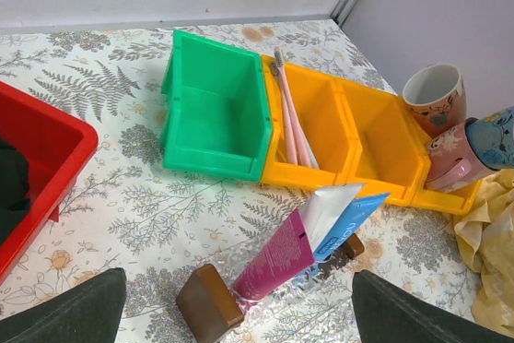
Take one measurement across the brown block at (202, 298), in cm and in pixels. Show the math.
Actual span ≈ 5.8 cm
Edge pixels: (190, 276), (223, 334)
Span in pixels = √((223 - 190)² + (334 - 276)²) = 67 px
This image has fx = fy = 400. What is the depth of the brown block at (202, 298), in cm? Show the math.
Depth = focal length · actual span / span in pixels = 400 · 5.8 / 67 = 34.6 cm
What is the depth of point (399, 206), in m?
0.615
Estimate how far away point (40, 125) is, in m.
0.373
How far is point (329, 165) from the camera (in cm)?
55.0
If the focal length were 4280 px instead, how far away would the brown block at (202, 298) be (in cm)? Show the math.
Depth = focal length · actual span / span in pixels = 4280 · 5.8 / 67 = 370.5 cm
